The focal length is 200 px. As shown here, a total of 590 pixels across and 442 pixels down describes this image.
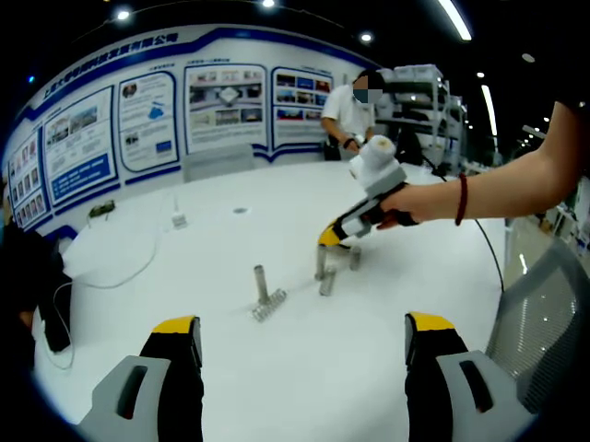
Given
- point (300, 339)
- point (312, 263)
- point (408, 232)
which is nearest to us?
point (300, 339)

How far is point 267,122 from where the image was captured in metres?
2.097

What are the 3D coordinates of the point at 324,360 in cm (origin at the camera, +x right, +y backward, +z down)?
(2.7, -16.7, 14.0)

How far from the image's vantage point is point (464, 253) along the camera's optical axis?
12.36 inches

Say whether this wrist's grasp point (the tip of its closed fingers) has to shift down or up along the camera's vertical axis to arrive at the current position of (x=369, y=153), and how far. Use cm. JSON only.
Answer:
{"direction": "up", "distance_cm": 15.4}

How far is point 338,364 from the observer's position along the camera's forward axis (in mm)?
162

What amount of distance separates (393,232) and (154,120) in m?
2.245

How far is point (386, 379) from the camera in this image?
136 millimetres

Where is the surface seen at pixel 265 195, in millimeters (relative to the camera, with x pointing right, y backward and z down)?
(-115, -645, -101)

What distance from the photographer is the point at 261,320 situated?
21.7 centimetres

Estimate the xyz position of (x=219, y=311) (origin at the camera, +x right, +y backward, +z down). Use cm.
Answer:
(-10.5, -22.5, 11.3)

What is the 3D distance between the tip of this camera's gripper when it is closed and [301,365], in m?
0.097

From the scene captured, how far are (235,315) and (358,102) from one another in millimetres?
1637

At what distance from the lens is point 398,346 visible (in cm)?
17.0

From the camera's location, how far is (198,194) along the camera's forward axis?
69.8cm

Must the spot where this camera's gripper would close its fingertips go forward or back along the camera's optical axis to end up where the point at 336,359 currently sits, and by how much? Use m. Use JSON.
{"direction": "forward", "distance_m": 0.052}

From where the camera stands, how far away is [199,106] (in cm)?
158.7

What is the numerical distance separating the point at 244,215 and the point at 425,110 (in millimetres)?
4106

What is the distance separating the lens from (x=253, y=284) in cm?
27.5

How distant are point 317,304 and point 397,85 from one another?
9.209 feet

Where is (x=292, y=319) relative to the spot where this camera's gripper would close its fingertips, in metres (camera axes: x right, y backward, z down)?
(-0.012, -0.103, 0.056)

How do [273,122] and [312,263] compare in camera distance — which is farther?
[273,122]

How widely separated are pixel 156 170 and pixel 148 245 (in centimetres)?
183.1

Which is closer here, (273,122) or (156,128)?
(156,128)

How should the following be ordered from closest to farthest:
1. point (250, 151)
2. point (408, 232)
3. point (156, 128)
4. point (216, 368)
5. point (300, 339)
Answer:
point (216, 368), point (300, 339), point (408, 232), point (250, 151), point (156, 128)

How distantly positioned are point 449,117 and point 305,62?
2378mm

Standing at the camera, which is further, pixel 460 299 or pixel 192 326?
pixel 460 299
